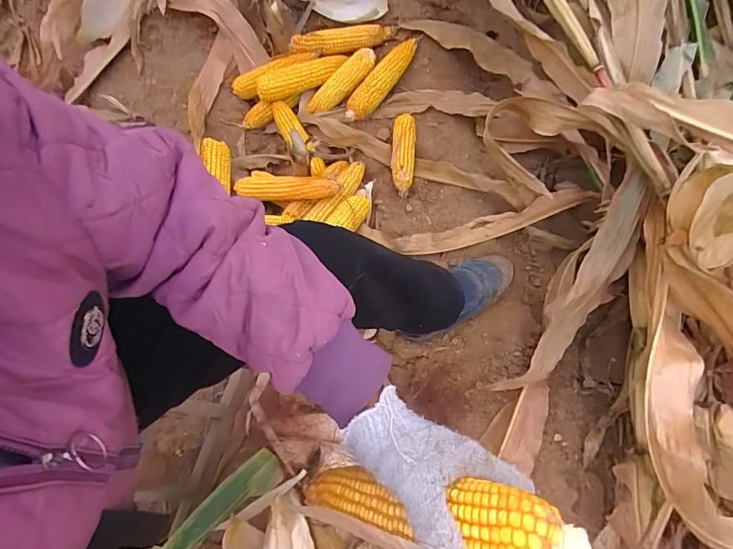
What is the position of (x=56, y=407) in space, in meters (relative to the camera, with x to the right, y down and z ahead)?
(-0.171, 0.074, 0.233)

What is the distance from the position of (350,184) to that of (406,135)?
14.0 centimetres

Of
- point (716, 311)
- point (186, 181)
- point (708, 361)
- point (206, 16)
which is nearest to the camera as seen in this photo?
point (186, 181)

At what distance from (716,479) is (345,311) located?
1.954 ft

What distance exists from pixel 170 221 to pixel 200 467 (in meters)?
0.641

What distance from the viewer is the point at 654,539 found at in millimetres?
604

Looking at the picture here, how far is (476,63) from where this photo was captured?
2.827 feet

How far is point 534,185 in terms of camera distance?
0.662m

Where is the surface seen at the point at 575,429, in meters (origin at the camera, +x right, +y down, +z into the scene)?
(0.375, 0.278, 0.759)

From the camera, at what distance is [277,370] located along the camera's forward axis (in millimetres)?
312

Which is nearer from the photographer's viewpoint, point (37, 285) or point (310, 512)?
point (37, 285)

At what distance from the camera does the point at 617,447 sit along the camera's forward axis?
31.34 inches

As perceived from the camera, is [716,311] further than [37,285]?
Yes

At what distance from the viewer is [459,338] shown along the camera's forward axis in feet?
2.524

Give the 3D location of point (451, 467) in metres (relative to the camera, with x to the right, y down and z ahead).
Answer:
(0.058, 0.130, 0.286)

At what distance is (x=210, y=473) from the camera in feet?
2.526

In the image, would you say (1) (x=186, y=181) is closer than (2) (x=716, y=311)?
Yes

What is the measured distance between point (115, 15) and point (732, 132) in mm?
1225

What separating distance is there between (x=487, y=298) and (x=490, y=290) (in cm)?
1.5

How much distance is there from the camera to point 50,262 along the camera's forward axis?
22.0cm

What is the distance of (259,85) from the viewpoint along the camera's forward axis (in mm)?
890

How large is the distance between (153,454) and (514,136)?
93.6 centimetres

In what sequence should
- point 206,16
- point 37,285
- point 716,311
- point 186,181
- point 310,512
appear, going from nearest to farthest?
point 37,285
point 186,181
point 310,512
point 716,311
point 206,16
